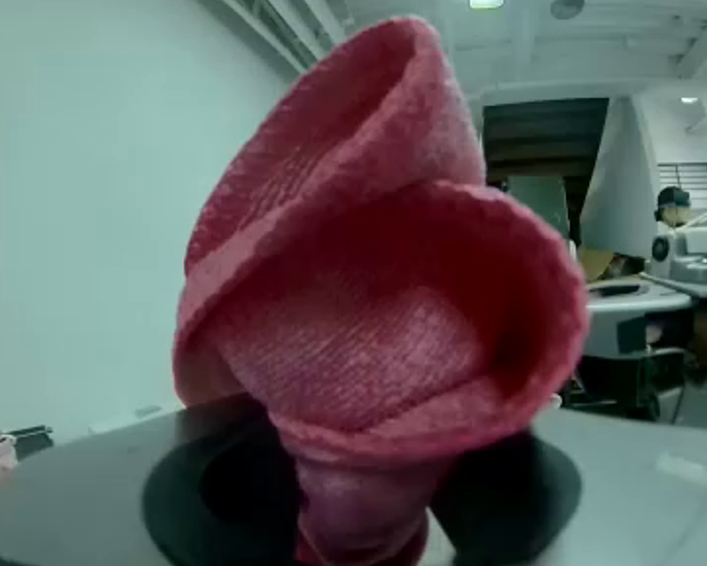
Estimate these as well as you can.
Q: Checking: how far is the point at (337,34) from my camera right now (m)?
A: Maybe 1.41 m.
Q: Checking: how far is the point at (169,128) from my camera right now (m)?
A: Maybe 1.05 m.
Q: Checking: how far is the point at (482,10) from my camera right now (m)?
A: Maybe 1.46 m.
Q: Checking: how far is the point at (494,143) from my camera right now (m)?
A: Maybe 2.92 m.
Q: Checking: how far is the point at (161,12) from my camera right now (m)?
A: Maybe 0.85 m.
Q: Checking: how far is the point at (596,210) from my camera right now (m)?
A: Maybe 3.19 m.
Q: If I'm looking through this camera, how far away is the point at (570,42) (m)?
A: The camera is 1.54 m from the point at (570,42).
